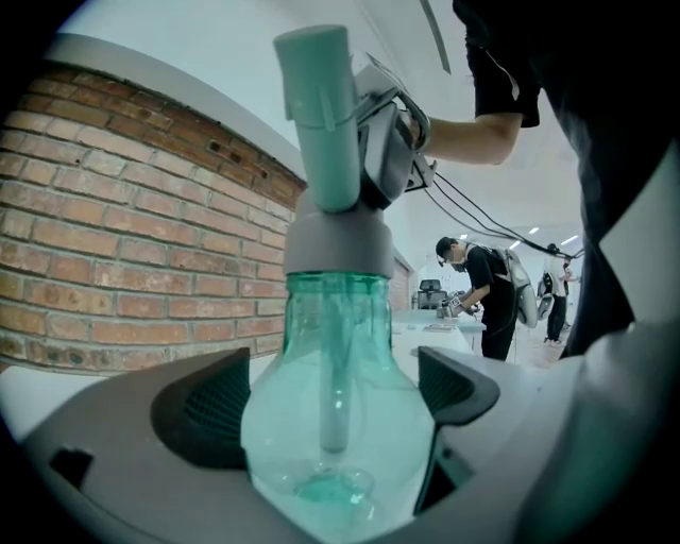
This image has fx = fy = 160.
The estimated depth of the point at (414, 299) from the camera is 243 cm.
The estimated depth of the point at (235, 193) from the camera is 41 cm.
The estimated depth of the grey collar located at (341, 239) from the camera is 7 cm.
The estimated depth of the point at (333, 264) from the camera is 7 cm.
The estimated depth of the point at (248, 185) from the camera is 45 cm.
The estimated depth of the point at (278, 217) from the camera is 55 cm.
